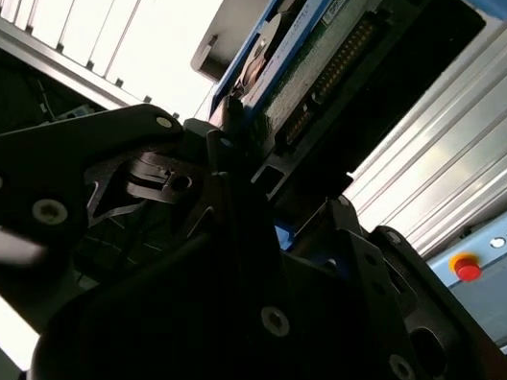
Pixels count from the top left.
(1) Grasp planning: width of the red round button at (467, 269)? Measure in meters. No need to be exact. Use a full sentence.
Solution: The red round button at (467, 269) measures 0.03m across.
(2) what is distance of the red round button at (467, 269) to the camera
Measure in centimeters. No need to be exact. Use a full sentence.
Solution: Along the camera's viewing axis, the red round button at (467, 269) is 48cm out.
